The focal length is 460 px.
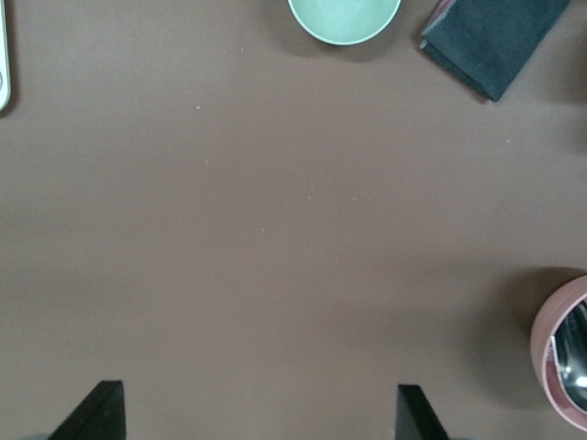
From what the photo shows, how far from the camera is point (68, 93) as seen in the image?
0.541 meters

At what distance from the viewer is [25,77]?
0.538m

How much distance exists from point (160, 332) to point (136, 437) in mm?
159

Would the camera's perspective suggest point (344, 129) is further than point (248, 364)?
No

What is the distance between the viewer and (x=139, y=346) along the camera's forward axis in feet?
1.971

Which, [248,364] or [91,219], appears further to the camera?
[248,364]

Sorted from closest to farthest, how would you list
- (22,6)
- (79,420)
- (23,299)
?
(79,420) → (22,6) → (23,299)

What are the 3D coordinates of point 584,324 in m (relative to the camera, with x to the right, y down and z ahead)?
(0.340, 0.123, 0.535)

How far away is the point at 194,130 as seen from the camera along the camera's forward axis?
54.9 centimetres

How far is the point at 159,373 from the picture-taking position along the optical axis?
0.608 m

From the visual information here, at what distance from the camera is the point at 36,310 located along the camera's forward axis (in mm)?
590

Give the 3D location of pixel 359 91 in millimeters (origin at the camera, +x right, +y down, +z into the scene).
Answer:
(77, -150, 541)

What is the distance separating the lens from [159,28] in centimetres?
52.8

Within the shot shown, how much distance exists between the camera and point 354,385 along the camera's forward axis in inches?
24.08

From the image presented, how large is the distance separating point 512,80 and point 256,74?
292 millimetres

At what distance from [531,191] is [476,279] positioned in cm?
12.6

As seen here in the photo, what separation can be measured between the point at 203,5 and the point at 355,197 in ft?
0.924

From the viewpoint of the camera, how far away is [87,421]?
12.3 centimetres

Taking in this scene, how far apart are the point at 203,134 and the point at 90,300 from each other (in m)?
0.259

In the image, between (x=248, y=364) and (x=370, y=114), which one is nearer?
(x=370, y=114)

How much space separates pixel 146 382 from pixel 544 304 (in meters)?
0.515

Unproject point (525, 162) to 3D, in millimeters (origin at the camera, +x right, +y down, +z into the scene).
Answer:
(280, -70, 557)

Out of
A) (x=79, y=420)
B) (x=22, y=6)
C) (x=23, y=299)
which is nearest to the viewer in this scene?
(x=79, y=420)
